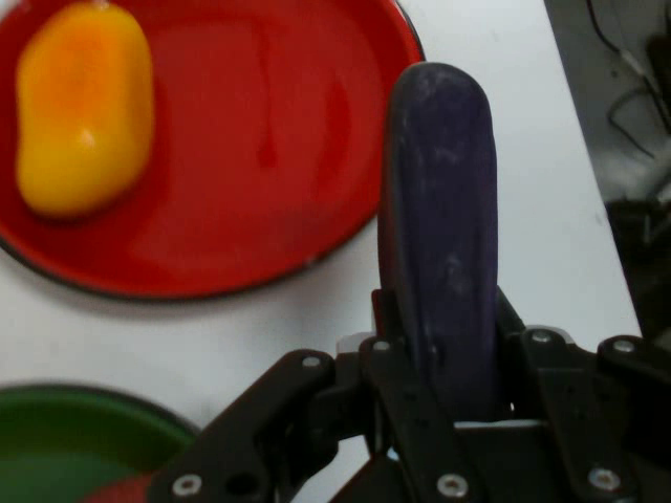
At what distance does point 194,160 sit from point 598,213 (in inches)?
8.33

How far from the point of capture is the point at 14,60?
34.7 centimetres

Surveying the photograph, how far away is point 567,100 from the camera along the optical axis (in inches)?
13.96

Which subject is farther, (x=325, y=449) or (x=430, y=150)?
(x=430, y=150)

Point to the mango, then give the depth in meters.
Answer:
(83, 106), 0.300 meters

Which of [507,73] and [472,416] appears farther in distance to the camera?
[507,73]

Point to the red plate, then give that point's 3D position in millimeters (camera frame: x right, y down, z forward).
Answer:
(262,136), at (-40, -62, 344)

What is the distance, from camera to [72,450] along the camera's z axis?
277 mm

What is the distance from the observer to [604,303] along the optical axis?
30.8 cm

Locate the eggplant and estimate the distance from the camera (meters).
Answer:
[439, 231], 0.170 meters

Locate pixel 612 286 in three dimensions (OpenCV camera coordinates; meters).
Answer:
(0.135, 0.018, 0.312)

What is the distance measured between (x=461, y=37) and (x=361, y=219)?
0.14 m

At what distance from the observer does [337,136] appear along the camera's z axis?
13.47 inches

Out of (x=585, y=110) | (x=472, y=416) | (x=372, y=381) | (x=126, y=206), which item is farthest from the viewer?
(x=585, y=110)

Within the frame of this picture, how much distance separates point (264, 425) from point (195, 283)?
0.19 m

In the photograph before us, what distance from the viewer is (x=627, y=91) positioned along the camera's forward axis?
1190 millimetres

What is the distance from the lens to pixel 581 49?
1242 mm

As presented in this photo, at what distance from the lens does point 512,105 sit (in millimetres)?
353

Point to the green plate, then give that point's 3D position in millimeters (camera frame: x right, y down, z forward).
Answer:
(63,440), at (-118, 82, 276)

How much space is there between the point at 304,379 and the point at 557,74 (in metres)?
0.29

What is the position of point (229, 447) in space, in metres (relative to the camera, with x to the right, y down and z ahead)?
(-0.019, 0.035, 0.112)
